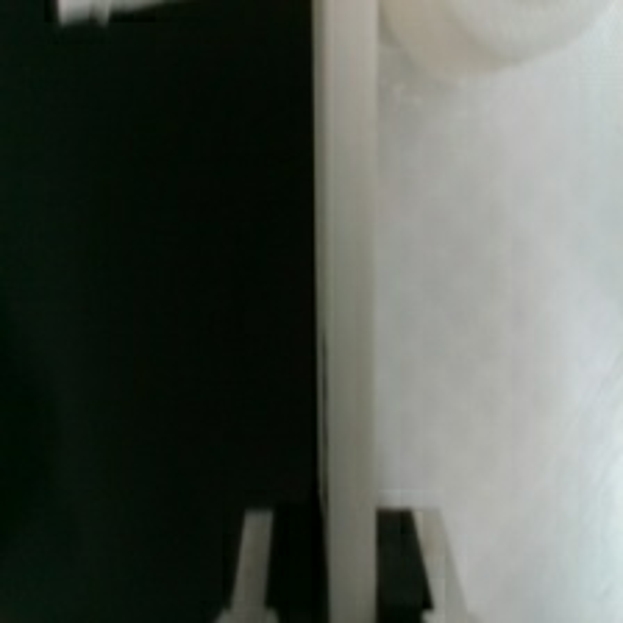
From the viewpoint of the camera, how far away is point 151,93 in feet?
0.44

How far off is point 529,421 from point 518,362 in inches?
0.43

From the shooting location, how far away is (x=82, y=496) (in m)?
0.14

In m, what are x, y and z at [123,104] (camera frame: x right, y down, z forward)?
(-0.058, -0.035, 0.134)

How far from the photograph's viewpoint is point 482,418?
133mm

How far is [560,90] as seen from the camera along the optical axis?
12.9cm

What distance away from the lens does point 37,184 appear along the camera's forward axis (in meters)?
0.13

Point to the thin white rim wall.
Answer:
(335, 310)

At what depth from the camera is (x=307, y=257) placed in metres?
0.14

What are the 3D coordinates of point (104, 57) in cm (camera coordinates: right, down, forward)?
(-6.4, -4.2, 13.3)

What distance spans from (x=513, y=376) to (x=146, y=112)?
0.12 metres

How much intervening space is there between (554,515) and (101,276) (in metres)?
0.15

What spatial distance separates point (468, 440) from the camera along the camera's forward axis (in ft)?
0.44

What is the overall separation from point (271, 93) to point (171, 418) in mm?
67

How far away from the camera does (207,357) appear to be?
0.14 m
